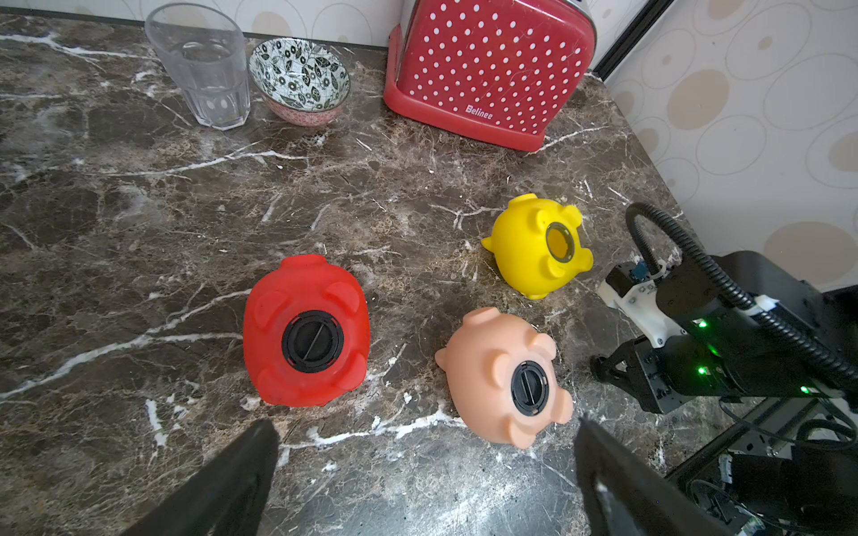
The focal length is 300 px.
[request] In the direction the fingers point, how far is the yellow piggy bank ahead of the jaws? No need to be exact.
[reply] 252 mm
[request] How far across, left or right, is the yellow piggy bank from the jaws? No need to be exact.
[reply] 124 mm right
